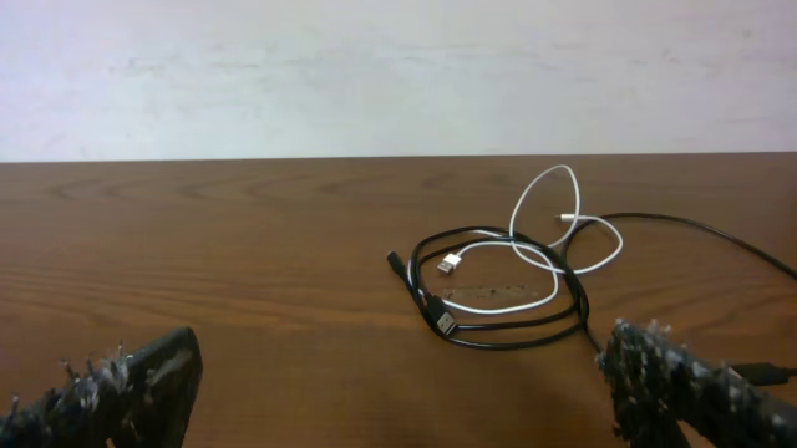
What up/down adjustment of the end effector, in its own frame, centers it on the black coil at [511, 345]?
13.8 cm down
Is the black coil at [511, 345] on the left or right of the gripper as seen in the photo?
right
